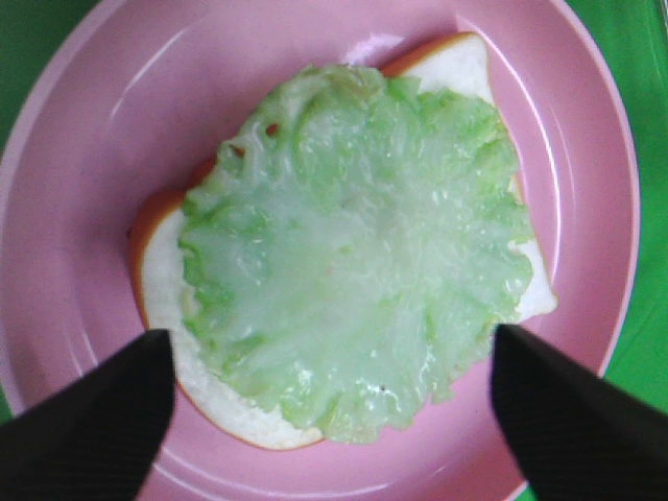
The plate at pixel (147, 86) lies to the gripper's left.
